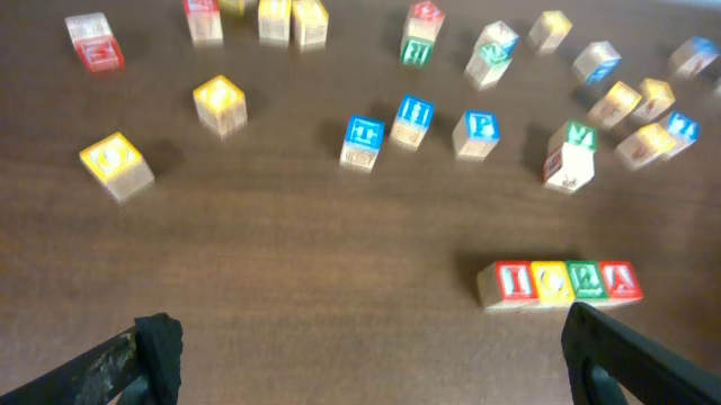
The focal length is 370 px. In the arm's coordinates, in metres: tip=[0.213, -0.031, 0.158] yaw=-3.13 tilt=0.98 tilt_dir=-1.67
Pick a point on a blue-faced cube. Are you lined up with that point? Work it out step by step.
Blue-faced cube: pixel (477, 133)
Where the gripper would land if it went straight down: (312, 377)
Offset right in the picture ≈ 0.131 m
Offset up in the picture ≈ 0.203 m
Picture right, in the arm's axes = (cos(yaw), sin(yaw)) = (cos(-3.13), sin(-3.13)) = (-1.000, -0.012)
Picture up, in the arm's axes = (-sin(yaw), cos(yaw)) = (0.012, -1.000)
Move = offset right · picture right + offset up · picture up = 0.131 · (-1.000, -0.012) + 0.203 · (0.012, -1.000) = (-0.129, -0.205) m
New position = tip + move = (0.213, -0.031) + (-0.129, -0.205) = (0.084, -0.236) m
Distance to move = √((-0.129)² + (-0.205)²) = 0.242 m
Lined up (within 0.02 m)? 0.242 ≥ 0.02, so no
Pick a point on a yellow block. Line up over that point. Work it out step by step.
Yellow block: pixel (110, 156)
Where the gripper would land if it went straight down: (312, 377)
Offset right in the picture ≈ -0.155 m
Offset up in the picture ≈ 0.136 m
Picture right, in the arm's axes = (cos(yaw), sin(yaw)) = (cos(-3.13), sin(-3.13)) = (-1.000, -0.012)
Picture up, in the arm's axes = (-sin(yaw), cos(yaw)) = (0.012, -1.000)
Move = offset right · picture right + offset up · picture up = -0.155 · (-1.000, -0.012) + 0.136 · (0.012, -1.000) = (0.157, -0.134) m
New position = tip + move = (0.213, -0.031) + (0.157, -0.134) = (0.370, -0.165) m
Distance to move = √(0.157² + (-0.134)²) = 0.206 m
Lined up before the move (within 0.02 m)? 0.206 ≥ 0.02, so no
